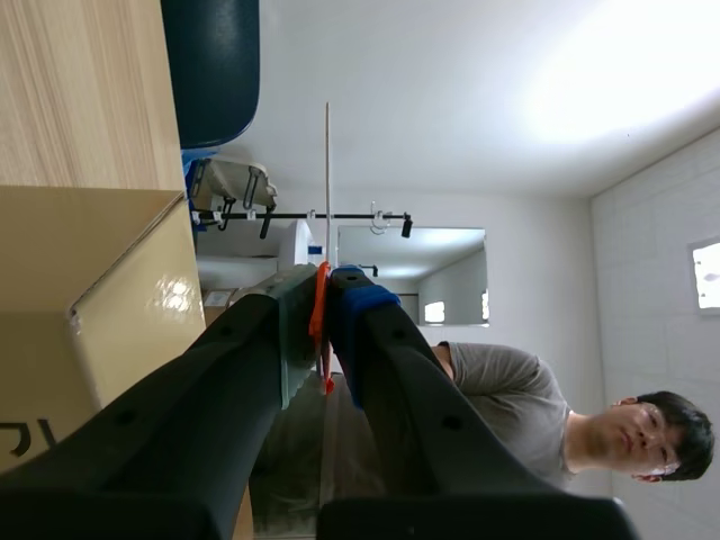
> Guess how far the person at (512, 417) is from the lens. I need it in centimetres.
94.1
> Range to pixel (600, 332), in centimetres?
252.5
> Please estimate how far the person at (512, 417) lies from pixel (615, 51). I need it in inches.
46.6
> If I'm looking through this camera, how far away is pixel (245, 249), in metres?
2.487
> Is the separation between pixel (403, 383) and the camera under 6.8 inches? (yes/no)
Yes
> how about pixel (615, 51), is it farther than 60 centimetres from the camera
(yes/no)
Yes
